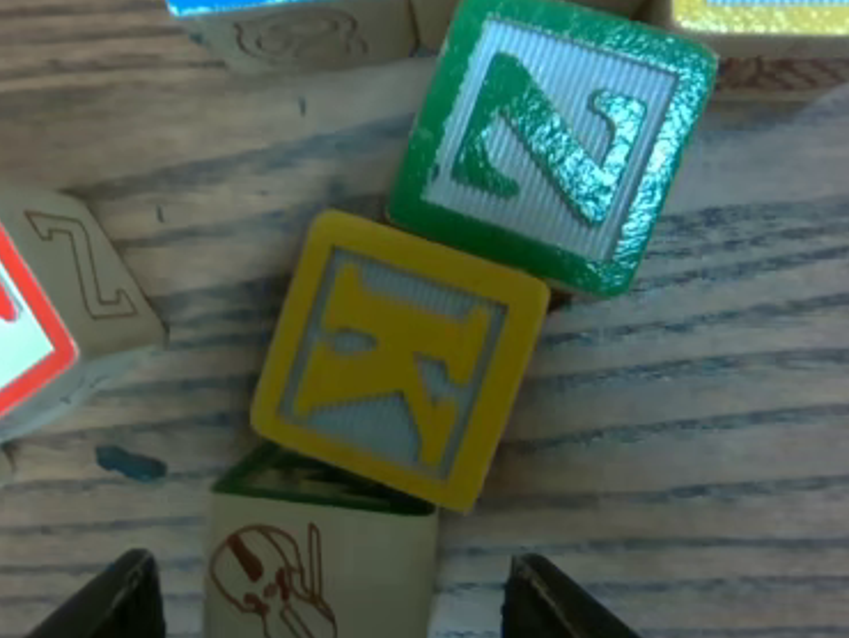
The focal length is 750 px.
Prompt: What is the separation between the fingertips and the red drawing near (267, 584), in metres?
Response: 0.008

